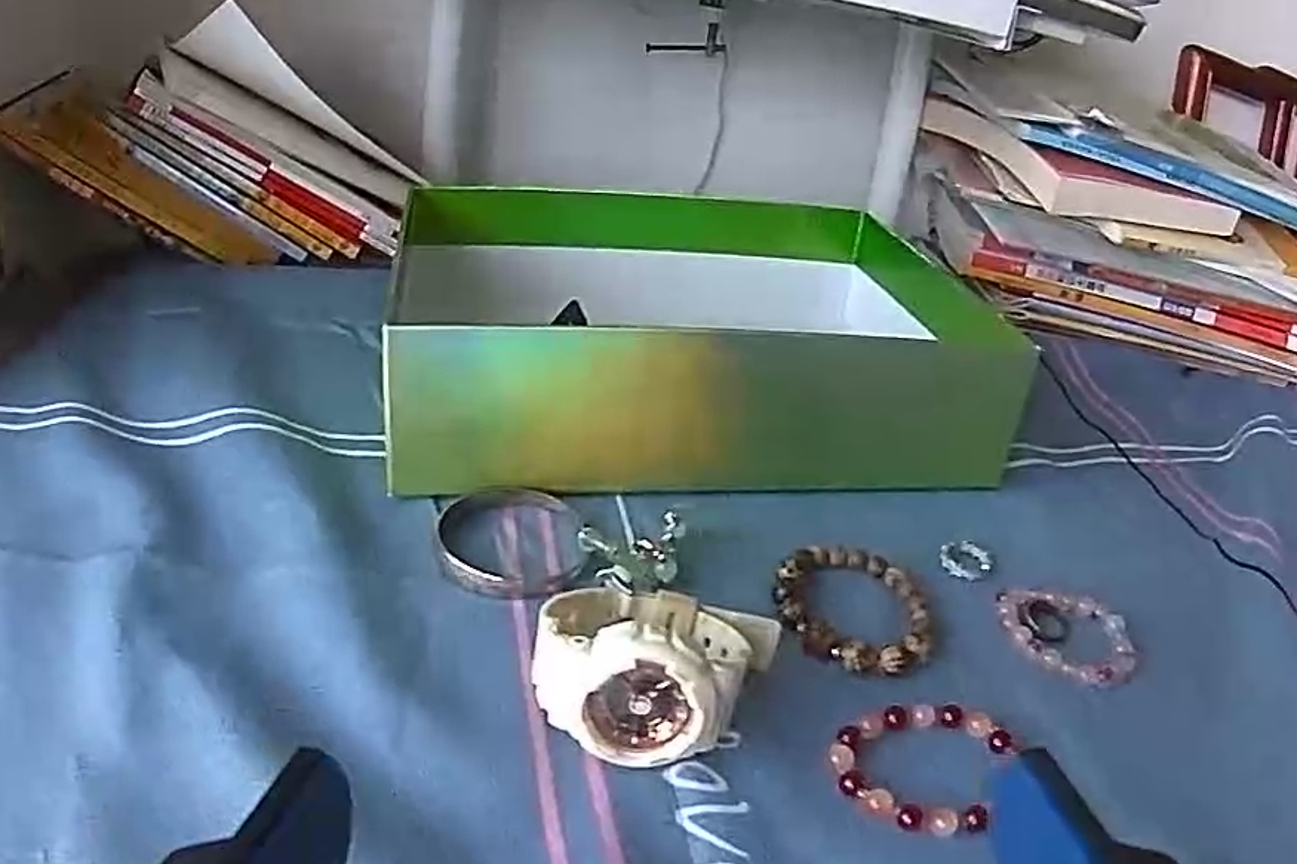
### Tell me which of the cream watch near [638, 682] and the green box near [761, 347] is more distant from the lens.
green box

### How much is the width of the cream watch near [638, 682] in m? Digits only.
0.058

